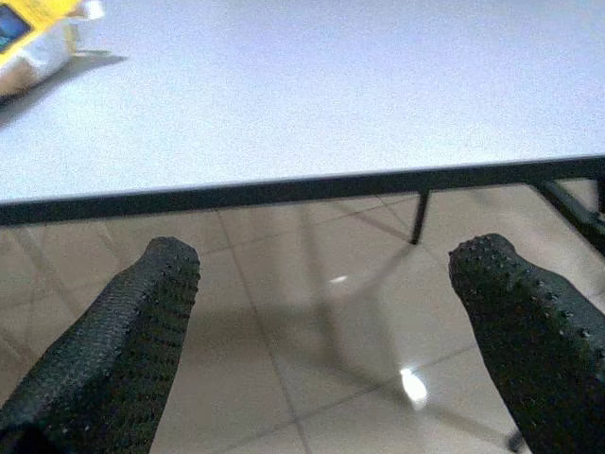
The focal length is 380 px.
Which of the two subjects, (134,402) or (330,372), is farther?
(330,372)

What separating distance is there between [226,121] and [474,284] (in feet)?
0.656

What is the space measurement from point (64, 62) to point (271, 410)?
0.720m

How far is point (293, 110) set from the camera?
25.8 centimetres

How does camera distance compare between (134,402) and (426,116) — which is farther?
(426,116)

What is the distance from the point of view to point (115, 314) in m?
0.064

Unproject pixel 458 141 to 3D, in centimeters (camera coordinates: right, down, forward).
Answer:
(9.3, -4.8, 22.7)

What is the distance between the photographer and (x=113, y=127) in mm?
247

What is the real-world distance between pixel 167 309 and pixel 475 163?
0.614 ft

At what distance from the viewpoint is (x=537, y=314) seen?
0.069m

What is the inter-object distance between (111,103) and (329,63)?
17.2 cm

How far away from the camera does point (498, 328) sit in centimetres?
8.1

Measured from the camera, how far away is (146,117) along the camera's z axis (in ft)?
0.834

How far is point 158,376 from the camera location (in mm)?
73

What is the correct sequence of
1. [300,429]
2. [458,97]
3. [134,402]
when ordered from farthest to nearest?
[300,429] → [458,97] → [134,402]

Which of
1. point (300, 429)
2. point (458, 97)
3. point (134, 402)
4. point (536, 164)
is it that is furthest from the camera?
point (300, 429)

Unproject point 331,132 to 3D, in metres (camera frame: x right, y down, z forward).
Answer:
(0.018, -0.055, 0.236)

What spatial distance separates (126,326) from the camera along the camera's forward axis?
0.063 m

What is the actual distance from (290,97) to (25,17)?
0.196 meters

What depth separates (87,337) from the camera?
0.198ft

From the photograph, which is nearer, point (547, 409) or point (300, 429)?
point (547, 409)

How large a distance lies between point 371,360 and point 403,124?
2.372ft

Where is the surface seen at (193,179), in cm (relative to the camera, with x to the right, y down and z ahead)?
(-5.8, -2.3, 20.4)
